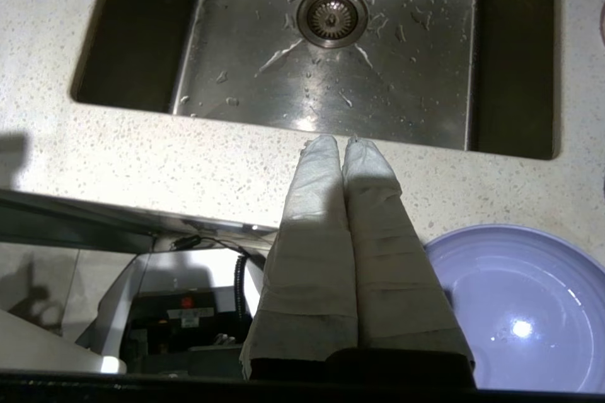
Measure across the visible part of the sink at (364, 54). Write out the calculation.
Physical size ~ 52.0 cm
Edge pixels: (82, 54), (553, 54)
Apparent size = 553 - 82 = 471 px
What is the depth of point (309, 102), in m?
0.67
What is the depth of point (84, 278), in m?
1.20
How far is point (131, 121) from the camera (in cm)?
41.9
